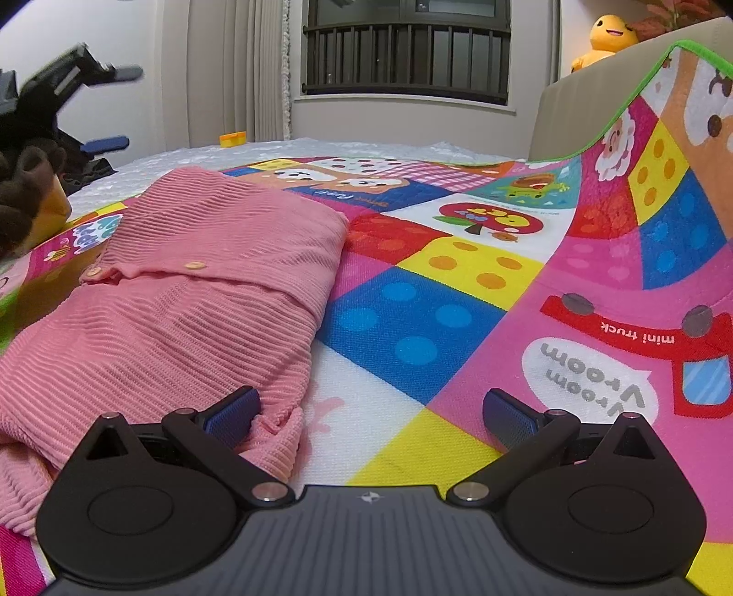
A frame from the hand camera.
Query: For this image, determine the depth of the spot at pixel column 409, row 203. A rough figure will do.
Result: Its depth is about 43 centimeters.
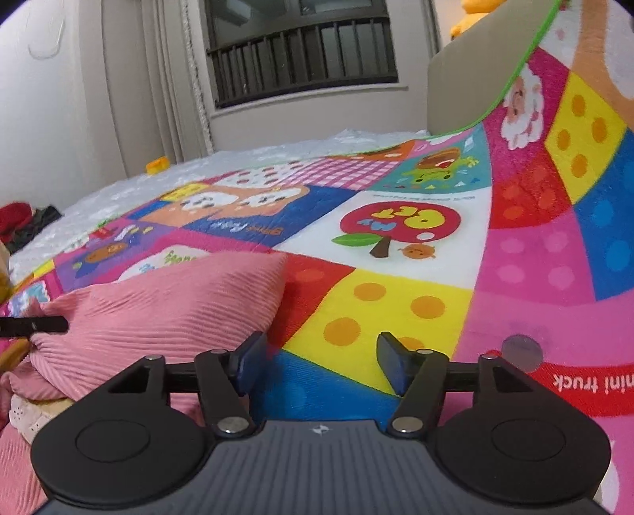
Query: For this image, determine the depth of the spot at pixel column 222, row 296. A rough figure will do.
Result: Its depth is about 16 centimeters.
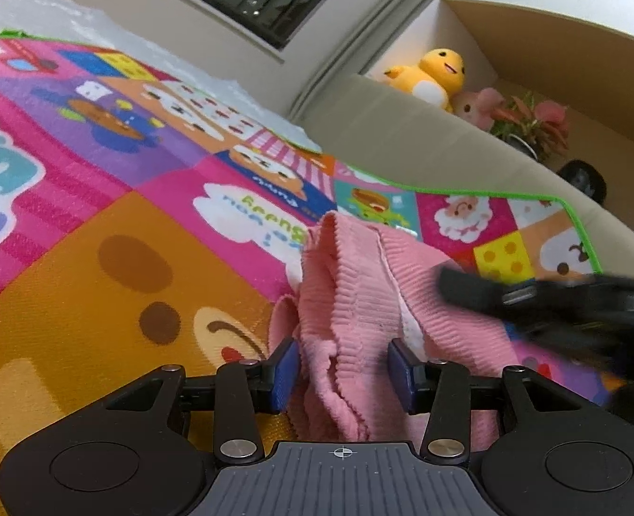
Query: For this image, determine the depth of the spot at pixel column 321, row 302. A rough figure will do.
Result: Its depth is about 16 centimeters.
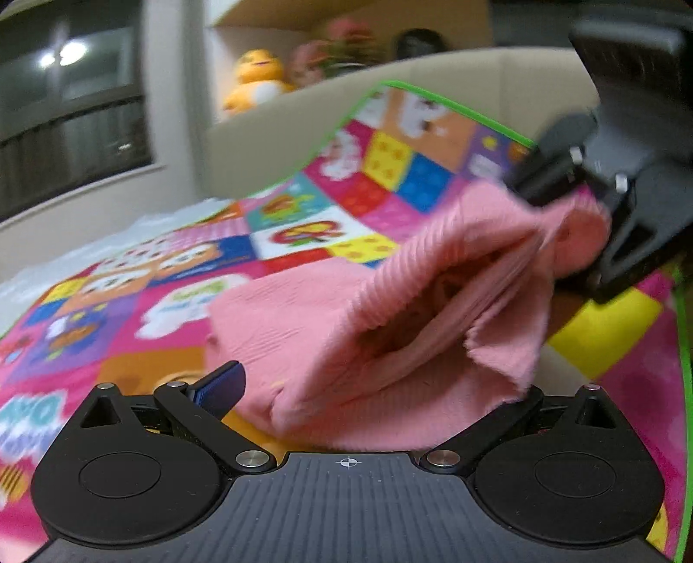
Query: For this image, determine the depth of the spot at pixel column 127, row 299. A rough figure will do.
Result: Its depth is about 40 centimeters.
